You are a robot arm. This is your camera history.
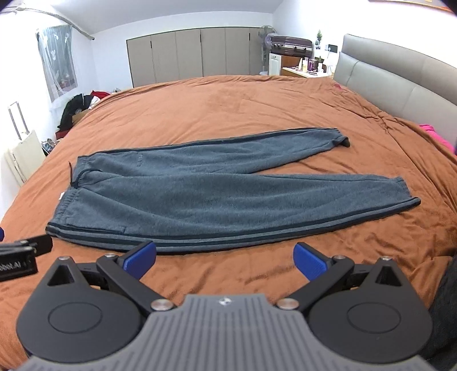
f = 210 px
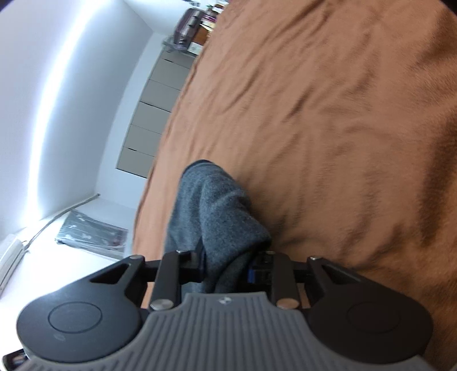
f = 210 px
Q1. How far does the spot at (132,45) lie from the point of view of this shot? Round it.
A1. about 2.6 m

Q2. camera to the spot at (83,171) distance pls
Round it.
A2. about 3.2 m

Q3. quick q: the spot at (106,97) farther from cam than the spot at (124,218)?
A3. no

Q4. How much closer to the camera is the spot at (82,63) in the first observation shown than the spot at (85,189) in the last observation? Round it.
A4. 1.0 m

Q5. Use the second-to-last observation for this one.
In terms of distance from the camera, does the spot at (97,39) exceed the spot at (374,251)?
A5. yes

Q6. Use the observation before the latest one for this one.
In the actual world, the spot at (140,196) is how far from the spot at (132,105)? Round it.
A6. about 0.8 m

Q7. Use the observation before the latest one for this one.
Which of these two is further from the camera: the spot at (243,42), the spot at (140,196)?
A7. the spot at (243,42)

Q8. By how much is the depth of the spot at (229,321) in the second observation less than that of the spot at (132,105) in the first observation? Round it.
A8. 1.0 m

